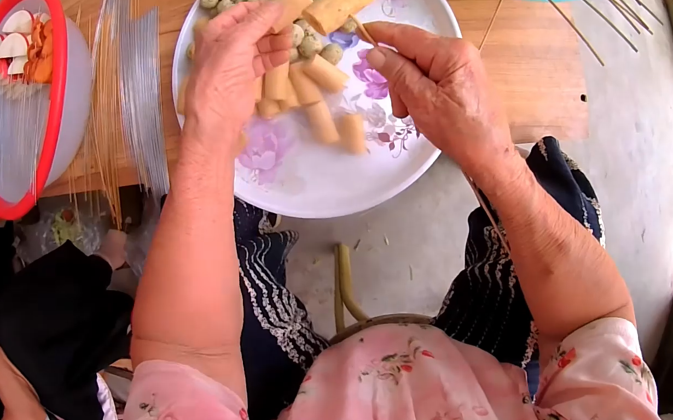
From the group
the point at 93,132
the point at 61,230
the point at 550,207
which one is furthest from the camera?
the point at 61,230

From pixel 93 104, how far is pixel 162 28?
0.162 metres

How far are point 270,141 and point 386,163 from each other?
0.143 meters

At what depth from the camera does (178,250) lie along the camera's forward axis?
225mm

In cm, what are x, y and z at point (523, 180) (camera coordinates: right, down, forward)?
(12.3, -1.7, 19.8)

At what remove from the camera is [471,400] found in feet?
0.731

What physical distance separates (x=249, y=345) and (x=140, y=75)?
0.380 metres

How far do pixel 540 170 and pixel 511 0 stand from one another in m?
0.229

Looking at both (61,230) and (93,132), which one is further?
(61,230)

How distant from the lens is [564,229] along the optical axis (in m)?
0.207

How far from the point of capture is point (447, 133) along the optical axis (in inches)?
7.53

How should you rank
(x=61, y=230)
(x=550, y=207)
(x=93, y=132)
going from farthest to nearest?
1. (x=61, y=230)
2. (x=93, y=132)
3. (x=550, y=207)

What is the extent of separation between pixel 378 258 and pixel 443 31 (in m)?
0.509

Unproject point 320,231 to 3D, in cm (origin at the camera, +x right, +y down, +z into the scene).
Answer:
(-3.5, 4.6, 73.7)

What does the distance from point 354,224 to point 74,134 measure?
57.4cm

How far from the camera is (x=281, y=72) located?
13.78 inches

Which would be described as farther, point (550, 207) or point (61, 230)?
point (61, 230)

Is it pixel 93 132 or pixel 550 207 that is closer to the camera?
pixel 550 207

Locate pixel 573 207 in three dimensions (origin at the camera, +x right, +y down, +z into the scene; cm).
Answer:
(22.9, 0.3, 26.8)

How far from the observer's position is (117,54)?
1.249 ft

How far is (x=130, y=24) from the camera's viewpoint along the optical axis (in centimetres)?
36.9

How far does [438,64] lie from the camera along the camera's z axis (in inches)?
7.20

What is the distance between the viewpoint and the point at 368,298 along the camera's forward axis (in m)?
0.760
